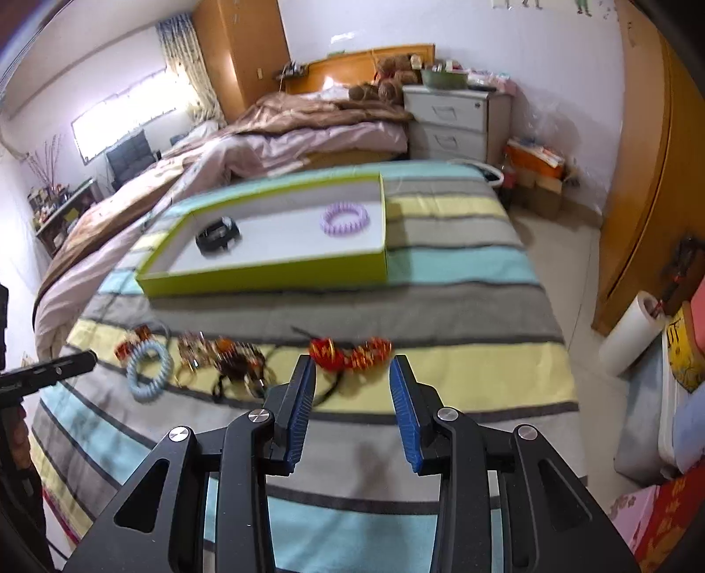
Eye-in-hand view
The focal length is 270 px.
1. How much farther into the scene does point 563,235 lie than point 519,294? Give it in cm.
78.3 centimetres
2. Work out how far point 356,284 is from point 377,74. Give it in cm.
161.7 centimetres
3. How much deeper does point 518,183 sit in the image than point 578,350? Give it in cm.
41.6 centimetres
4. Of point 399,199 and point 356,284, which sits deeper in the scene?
point 399,199
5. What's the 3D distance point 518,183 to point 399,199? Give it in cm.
111.8 centimetres
